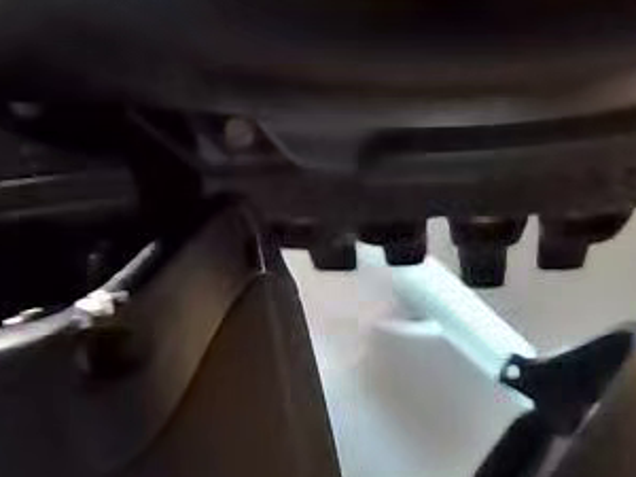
What distance separates the surface at 206,232 from the camera?

6.6 cm

How far does the camera sit from the surface at 505,126?

6.4 cm

Depth to the surface at 60,34, please.

6.2 cm

